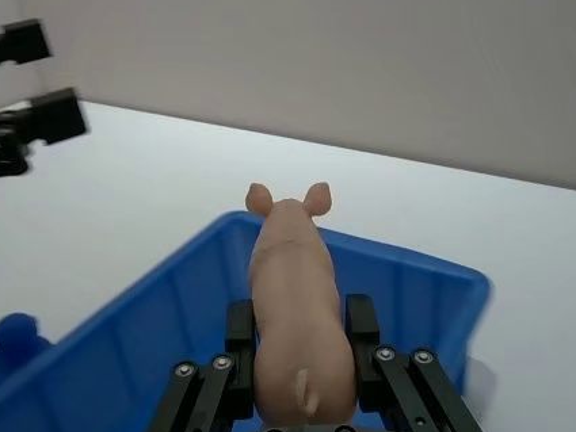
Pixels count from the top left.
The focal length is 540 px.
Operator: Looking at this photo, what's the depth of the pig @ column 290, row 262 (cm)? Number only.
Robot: 16.3
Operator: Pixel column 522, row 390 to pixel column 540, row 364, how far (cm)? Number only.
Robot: 2.4
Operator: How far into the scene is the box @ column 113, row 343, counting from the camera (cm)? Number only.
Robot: 29.7
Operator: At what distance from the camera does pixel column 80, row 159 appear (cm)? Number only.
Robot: 64.0
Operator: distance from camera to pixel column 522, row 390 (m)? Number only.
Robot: 0.314
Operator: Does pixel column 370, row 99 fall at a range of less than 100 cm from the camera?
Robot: Yep.
